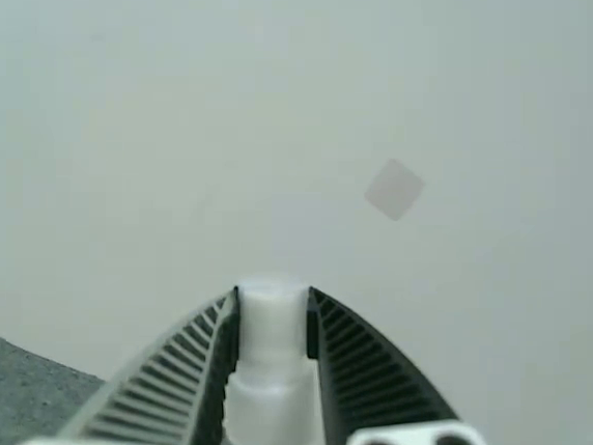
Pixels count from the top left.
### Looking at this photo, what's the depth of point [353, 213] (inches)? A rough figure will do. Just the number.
21

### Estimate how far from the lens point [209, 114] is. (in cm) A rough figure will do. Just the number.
47

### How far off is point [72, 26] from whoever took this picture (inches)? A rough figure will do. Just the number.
17

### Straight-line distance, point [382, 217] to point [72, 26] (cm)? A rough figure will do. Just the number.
36

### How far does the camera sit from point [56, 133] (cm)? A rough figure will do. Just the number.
45

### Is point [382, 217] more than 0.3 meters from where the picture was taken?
Yes

